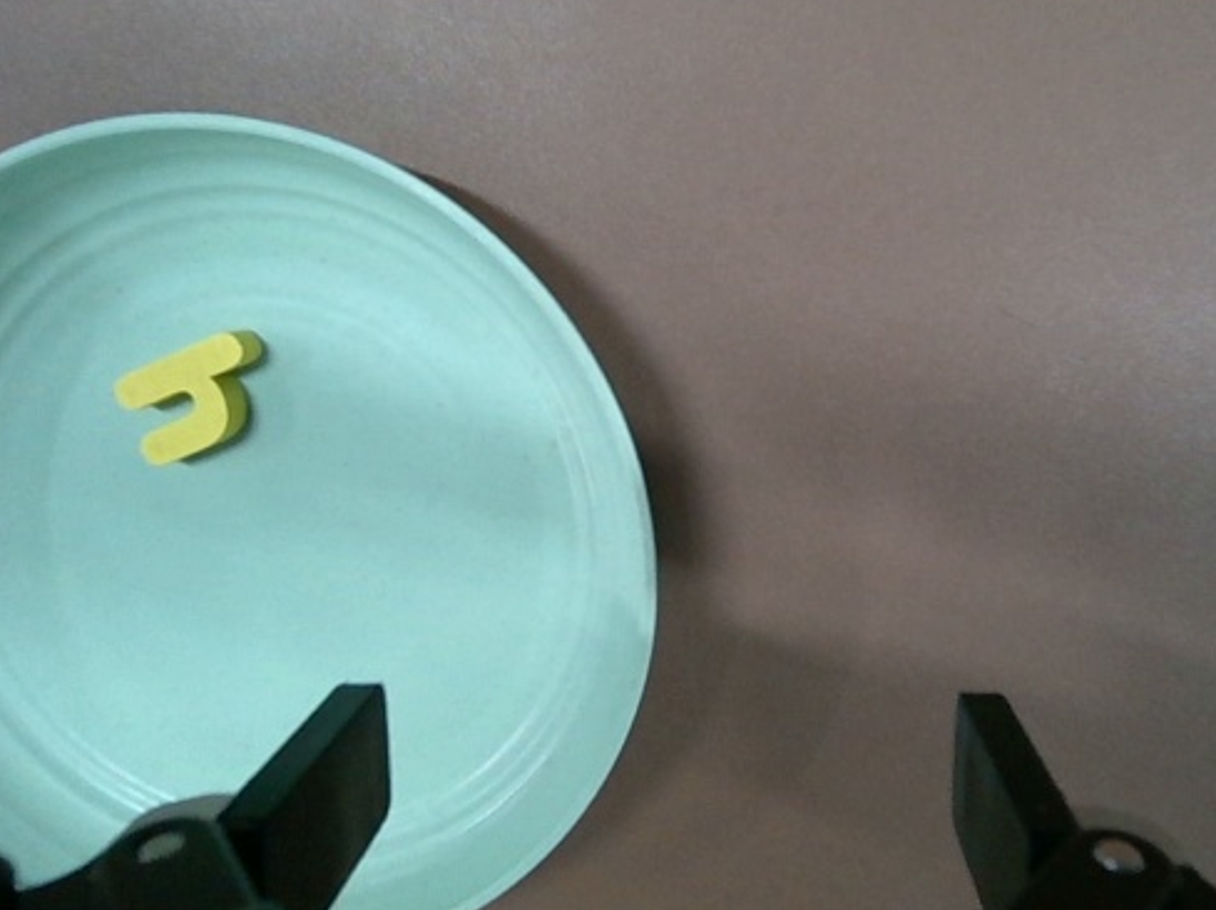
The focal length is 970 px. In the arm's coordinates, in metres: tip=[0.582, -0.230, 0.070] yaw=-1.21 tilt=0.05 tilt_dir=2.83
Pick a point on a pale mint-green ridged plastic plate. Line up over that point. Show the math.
Pale mint-green ridged plastic plate: at (528, 510)
Where the gripper would land: (701, 585)
Gap right in the image ≈ -0.041 m
Gap up in the image ≈ 0.021 m
Image right, in the arm's axes = (cos(yaw), sin(yaw)) = (cos(-1.21), sin(-1.21)) = (0.353, -0.936)
Image up, in the arm's axes = (-sin(yaw), cos(yaw)) = (0.936, 0.353)
Move = gap right × image right + gap up × image up = -0.041 × (0.353, -0.936) + 0.021 × (0.936, 0.353) = (0.005, 0.046) m
Goal = tip + move = (0.582, -0.230) + (0.005, 0.046) = (0.587, -0.184) m
Length of the move = √(0.005² + 0.046²) = 0.046 m
Lined up already (within 0.02 m)? 0.046 ≥ 0.02, so no
